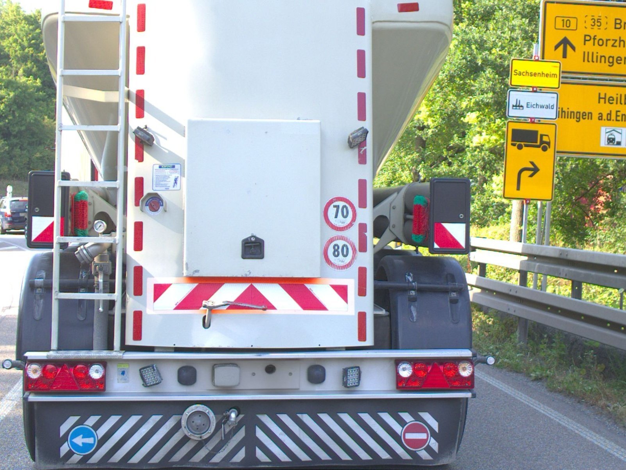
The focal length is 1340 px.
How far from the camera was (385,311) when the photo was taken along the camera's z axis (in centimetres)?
853

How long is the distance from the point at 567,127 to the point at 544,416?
5970 millimetres

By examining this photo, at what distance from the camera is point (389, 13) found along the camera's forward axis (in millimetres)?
7553

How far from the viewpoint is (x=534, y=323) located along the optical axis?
1366cm

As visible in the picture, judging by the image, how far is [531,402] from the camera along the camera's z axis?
35.3 feet

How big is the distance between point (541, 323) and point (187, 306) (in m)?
6.44

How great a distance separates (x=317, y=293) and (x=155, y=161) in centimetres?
116

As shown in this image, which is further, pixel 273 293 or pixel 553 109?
pixel 553 109

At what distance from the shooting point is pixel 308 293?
7164mm

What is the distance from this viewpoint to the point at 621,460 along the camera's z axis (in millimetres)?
8320

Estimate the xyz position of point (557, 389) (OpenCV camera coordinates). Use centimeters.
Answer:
(205, 129, 1130)

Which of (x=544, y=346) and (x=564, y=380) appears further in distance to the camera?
(x=544, y=346)

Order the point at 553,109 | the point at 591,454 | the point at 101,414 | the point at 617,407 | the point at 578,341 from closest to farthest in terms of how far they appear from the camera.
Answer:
the point at 101,414 → the point at 591,454 → the point at 617,407 → the point at 578,341 → the point at 553,109

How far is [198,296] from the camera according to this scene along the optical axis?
7142 millimetres

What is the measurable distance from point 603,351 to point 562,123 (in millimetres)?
4176

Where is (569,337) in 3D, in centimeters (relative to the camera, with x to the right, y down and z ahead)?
(248, 98, 1298)

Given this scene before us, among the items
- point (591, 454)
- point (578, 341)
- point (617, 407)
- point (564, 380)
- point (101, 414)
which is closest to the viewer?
point (101, 414)

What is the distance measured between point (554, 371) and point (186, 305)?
18.2 ft

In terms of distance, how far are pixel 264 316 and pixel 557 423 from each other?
3.41m

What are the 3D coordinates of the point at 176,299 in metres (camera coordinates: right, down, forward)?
(-0.73, 0.34, 7.12)

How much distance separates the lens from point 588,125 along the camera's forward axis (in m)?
17.6

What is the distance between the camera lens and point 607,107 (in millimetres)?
17626
